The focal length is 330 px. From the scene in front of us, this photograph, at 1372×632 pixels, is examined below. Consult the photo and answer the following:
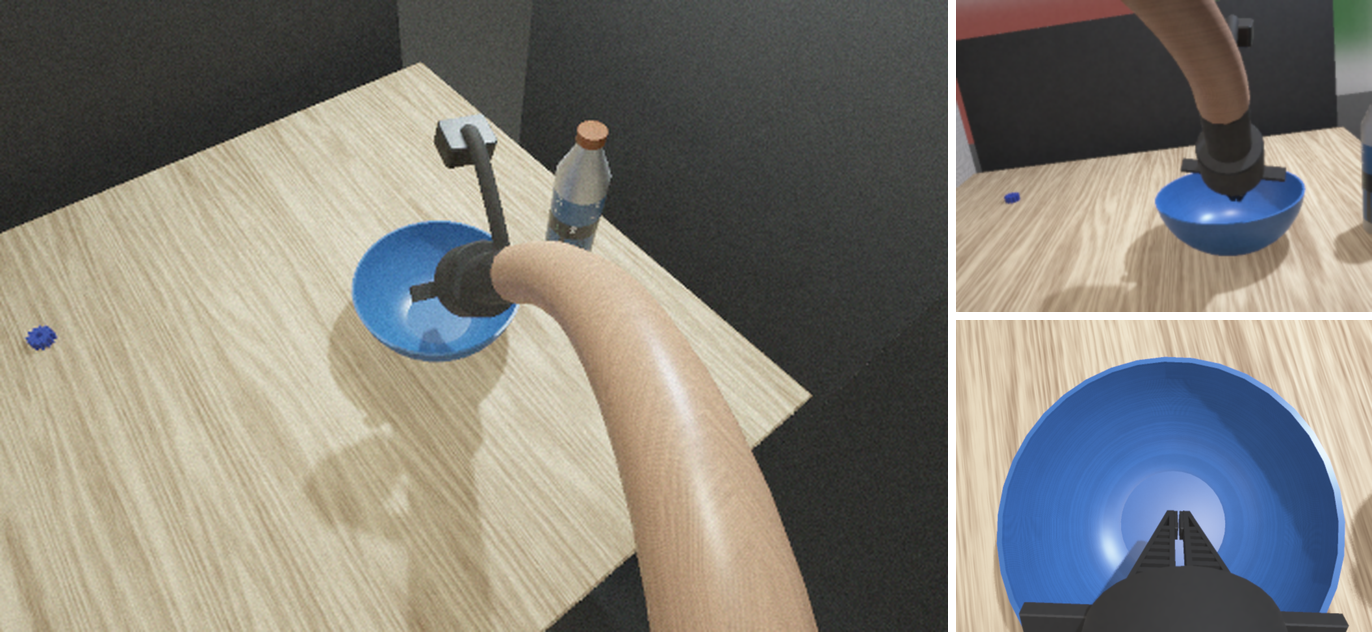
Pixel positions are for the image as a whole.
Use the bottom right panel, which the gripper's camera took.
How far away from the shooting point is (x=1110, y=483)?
0.241 m

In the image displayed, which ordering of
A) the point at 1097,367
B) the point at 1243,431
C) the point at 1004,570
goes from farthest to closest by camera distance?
the point at 1097,367 → the point at 1243,431 → the point at 1004,570

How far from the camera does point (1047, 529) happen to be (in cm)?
21.3

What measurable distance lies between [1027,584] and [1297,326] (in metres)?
0.258

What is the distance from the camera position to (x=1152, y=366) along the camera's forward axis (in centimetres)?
19.3

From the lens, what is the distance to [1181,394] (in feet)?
0.696

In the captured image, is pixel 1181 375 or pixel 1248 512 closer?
pixel 1181 375

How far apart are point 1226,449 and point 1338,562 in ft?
0.323

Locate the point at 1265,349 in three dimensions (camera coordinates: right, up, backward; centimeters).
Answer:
(7.7, 9.6, -25.4)

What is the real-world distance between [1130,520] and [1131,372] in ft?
0.337

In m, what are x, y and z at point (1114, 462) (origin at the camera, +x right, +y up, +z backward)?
(-0.035, 0.009, -0.239)

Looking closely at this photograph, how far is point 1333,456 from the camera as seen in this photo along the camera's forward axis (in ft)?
0.768

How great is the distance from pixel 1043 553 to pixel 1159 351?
17.3 centimetres

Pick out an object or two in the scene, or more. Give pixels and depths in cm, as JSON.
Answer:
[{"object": "bowl", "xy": [1159, 463], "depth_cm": 24.3}]

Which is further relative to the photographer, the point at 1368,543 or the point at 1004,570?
the point at 1368,543

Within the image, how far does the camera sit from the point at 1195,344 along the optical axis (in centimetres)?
26.2

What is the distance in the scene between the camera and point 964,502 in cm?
26.3

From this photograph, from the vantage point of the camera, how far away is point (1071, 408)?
0.661 ft
